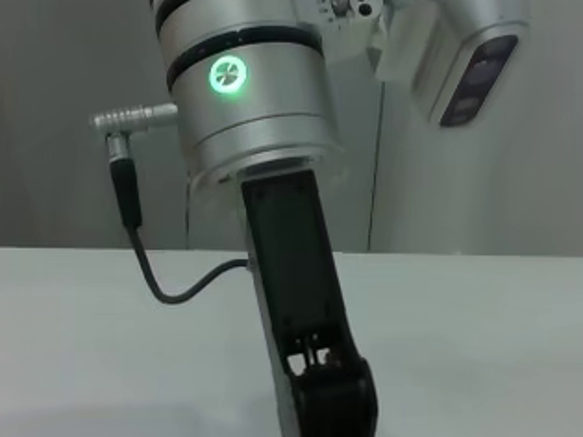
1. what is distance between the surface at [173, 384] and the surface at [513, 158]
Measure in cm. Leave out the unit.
73.5
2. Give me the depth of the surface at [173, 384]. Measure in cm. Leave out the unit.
62.8
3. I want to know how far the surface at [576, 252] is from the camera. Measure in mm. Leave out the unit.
1108
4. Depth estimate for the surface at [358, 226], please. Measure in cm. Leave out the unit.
195.0
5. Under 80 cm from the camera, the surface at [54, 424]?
Yes.
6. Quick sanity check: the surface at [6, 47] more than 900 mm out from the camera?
Yes.
